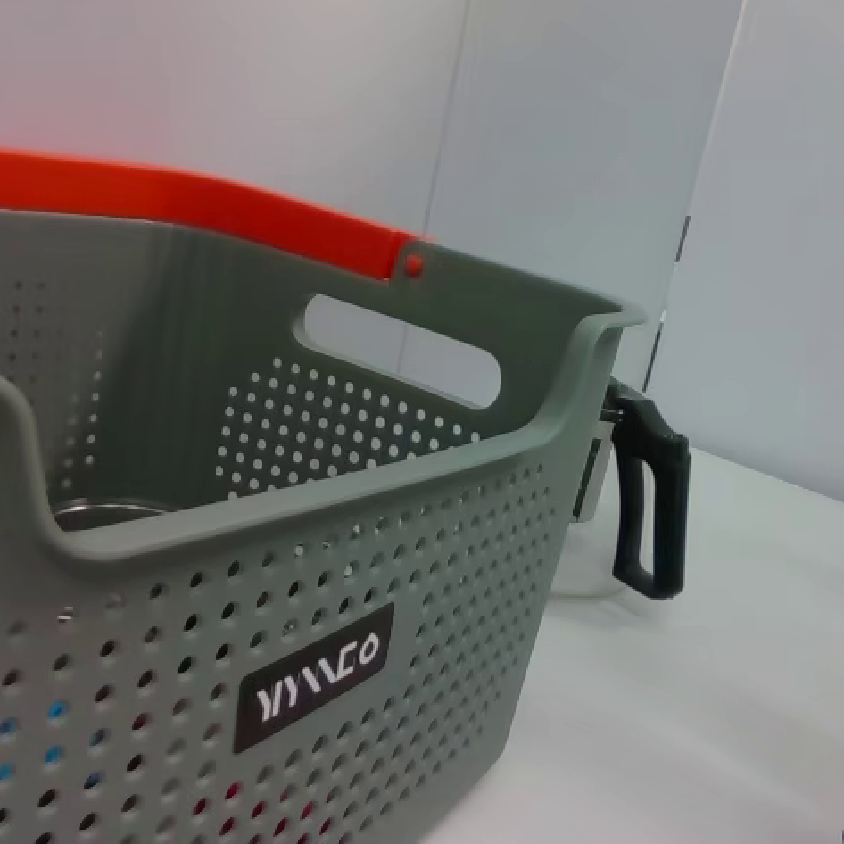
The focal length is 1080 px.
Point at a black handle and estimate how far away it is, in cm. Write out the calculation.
Position in the image: (648, 441)
Endpoints: (647, 399), (655, 598)
Apparent span = √((655 - 647)² + (598 - 399)²) = 199 px
True span ≈ 11.1 cm
Depth = focal length × true span / apparent span = 1080 × 11.1 / 199 = 60.2 cm
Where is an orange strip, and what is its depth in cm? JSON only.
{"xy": [25, 182], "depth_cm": 44.2}
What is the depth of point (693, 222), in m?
1.011
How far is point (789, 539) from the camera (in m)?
0.813
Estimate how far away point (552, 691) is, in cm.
51.6
